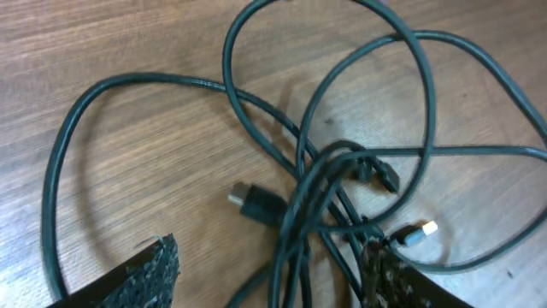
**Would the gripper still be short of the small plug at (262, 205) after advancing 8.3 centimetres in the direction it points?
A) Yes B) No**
B

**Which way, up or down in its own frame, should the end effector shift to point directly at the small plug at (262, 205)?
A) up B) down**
B

